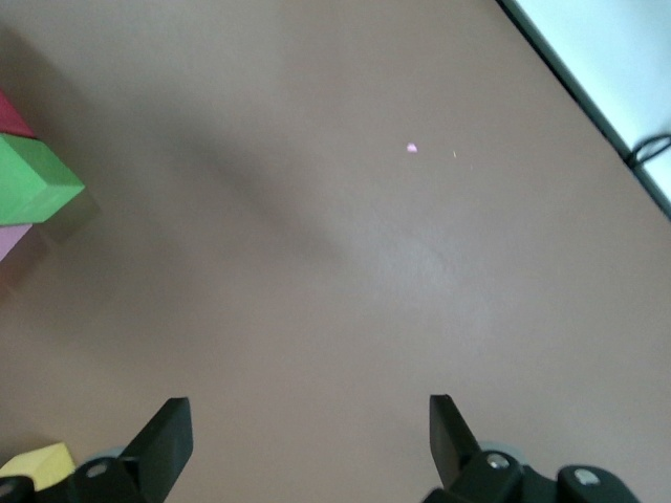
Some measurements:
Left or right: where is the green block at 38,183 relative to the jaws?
left

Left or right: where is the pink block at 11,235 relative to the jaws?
left

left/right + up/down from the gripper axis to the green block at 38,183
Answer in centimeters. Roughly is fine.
25 to the left / 10 up

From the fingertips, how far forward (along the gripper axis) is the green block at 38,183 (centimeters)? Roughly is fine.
21

